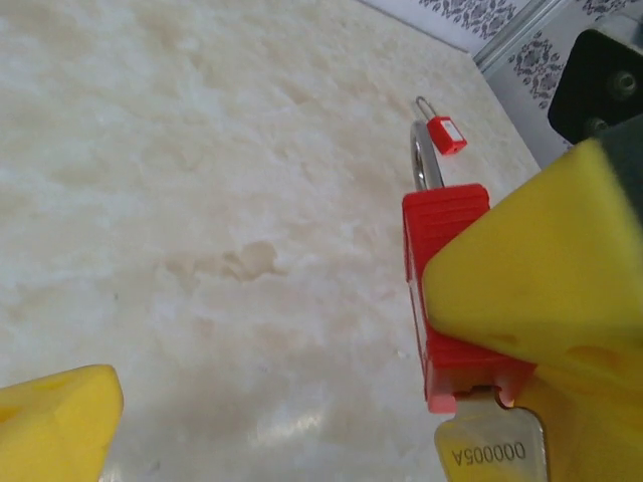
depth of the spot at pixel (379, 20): 59.7 cm.
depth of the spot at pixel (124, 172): 24.1 cm.
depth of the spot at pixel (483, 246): 7.3 cm.
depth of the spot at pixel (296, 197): 31.2 cm.
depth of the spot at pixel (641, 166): 6.2 cm.
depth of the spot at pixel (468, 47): 75.9 cm.
